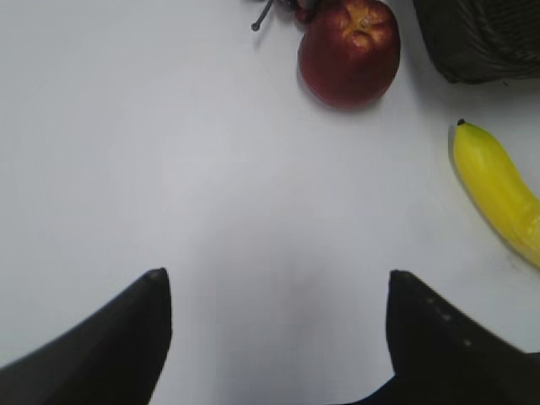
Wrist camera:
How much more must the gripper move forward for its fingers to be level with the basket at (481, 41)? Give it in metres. 0.184
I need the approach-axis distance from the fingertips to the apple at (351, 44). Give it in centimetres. 18.3
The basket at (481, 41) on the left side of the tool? No
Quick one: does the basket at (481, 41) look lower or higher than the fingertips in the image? Higher
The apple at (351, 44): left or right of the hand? right
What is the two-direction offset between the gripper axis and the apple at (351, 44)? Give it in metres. right by 0.047 and up by 0.067
